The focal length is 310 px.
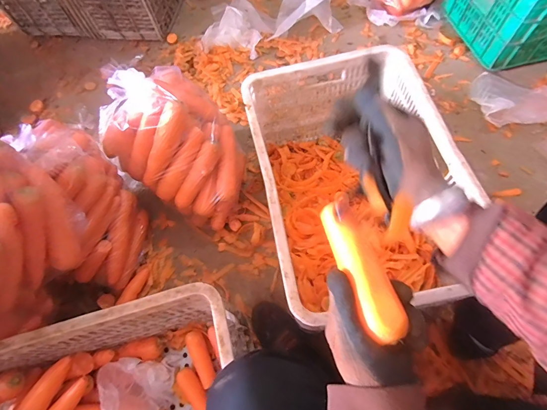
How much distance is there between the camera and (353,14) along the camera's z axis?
112.9 cm

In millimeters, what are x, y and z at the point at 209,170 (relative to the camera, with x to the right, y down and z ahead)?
(-147, -78, 715)

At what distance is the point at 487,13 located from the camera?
92.8 centimetres

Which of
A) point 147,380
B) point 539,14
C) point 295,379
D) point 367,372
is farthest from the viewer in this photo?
point 539,14

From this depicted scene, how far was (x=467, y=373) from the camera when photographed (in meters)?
0.64

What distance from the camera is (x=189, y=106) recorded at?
2.246ft

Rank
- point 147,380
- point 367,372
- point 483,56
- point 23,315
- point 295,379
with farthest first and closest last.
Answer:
point 483,56 → point 147,380 → point 23,315 → point 295,379 → point 367,372

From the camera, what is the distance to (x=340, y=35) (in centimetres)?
108.6

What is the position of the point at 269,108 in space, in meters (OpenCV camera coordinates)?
(-0.010, -0.234, 0.761)

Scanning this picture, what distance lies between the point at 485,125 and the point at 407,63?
41.1 cm

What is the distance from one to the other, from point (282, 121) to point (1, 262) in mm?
626

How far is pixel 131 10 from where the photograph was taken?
102.2 centimetres

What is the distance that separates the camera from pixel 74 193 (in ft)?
1.92

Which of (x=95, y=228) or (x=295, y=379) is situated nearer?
(x=295, y=379)

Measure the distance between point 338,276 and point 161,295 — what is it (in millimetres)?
311

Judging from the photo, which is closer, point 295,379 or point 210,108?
point 295,379

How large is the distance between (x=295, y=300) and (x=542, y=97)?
37.08 inches

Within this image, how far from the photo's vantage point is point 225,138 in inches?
29.82

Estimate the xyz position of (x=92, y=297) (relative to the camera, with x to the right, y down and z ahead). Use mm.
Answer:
(-444, 226, 766)

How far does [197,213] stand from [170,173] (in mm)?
110

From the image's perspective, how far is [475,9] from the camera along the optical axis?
0.97m

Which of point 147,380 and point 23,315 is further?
point 147,380

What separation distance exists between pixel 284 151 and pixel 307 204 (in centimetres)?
17.3
